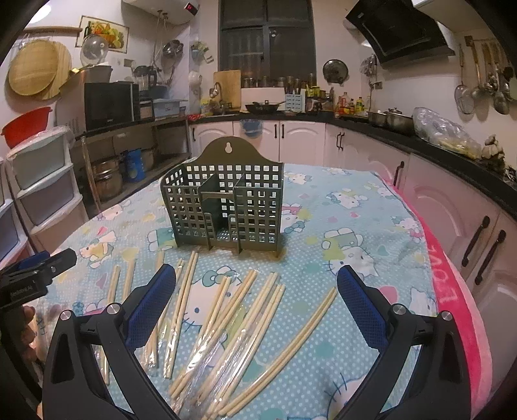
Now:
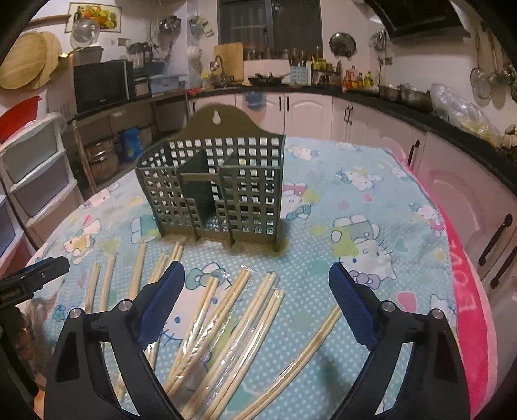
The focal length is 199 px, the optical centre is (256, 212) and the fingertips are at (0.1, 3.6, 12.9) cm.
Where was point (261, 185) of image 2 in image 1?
[266, 202]
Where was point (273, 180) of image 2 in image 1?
[275, 198]
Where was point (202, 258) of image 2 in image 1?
[215, 262]
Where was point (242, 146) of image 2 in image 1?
[249, 172]
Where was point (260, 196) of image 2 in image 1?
[265, 211]
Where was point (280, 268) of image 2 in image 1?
[281, 269]
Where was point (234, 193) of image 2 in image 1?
[244, 208]
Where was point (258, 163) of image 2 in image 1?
[262, 186]
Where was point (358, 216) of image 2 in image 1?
[345, 229]
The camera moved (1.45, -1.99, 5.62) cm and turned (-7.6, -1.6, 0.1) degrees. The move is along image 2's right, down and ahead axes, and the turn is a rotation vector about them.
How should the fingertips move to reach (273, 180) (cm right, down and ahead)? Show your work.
Same point in image 1: (275, 198)
Lens distortion: small
Without the rotation = (275, 198) rotated by (7.6, 1.6, -0.1) degrees = (281, 171)
Disparity in y = 171 - 180 = -9 px, too small to triangulate
Depth ≈ 19.1 cm
Right of the camera = (x - centre x) × depth / focal length = (273 - 256) × 19.1 / 199 = 1.6 cm
Down from the camera = (y - centre y) × depth / focal length = (180 - 212) × 19.1 / 199 = -3.1 cm
From the fingertips = (right, down, depth) - fingertips = (1.6, -3.1, 19.1) - (0.1, 3.6, 12.9) = (1.5, -6.7, 6.2) cm
Between the fingers? no
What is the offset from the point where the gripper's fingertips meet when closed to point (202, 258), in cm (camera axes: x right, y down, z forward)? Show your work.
Same point in image 1: (215, 262)
Lens distortion: small
Without the rotation = (215, 262) rotated by (7.6, 1.6, -0.1) degrees = (222, 235)
Disparity in y = 235 - 258 = -23 px
Pixels from centre = 235 - 212 = 23 px
Depth = (focal length × move down - pixels from centre × move ahead) / disparity = (199 × (-1.99) - 23 × 5.62) / (-23) = (-396.01 - 129.26) / (-23) = -525.27 / (-23) = 22.8 cm
Right of the camera ≈ -6.6 cm
Down from the camera ≈ 5.6 cm
From the fingertips = (right, down, depth) - fingertips = (-6.6, 5.6, 22.8) - (0.1, 3.6, 12.9) = (-6.7, 2.0, 9.9) cm
Between the fingers? no
